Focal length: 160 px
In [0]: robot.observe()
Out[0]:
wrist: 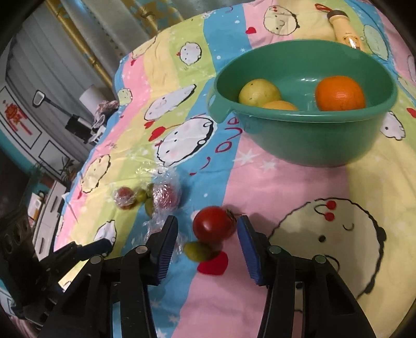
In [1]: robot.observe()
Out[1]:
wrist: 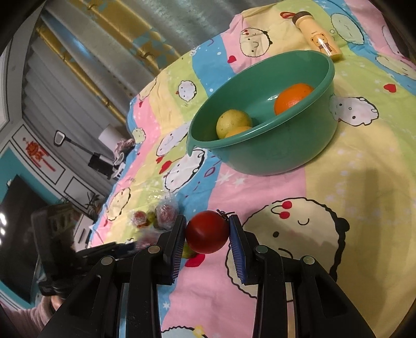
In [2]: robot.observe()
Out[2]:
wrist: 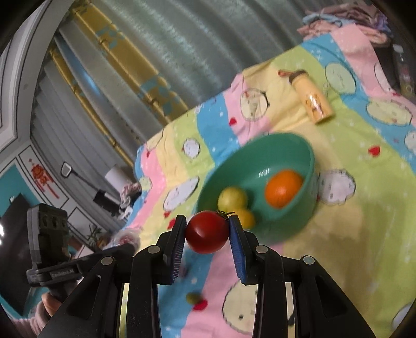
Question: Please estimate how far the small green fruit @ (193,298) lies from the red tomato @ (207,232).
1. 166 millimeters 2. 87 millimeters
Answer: 1

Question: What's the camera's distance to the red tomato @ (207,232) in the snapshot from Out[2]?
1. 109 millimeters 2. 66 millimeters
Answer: 1

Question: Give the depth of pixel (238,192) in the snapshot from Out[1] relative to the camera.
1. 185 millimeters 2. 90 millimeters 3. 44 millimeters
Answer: 1

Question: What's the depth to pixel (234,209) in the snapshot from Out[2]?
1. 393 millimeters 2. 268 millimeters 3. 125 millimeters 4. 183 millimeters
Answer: 2

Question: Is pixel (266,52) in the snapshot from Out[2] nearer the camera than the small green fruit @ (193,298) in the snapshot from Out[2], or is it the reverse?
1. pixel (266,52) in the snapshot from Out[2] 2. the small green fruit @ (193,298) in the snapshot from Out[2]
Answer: 2

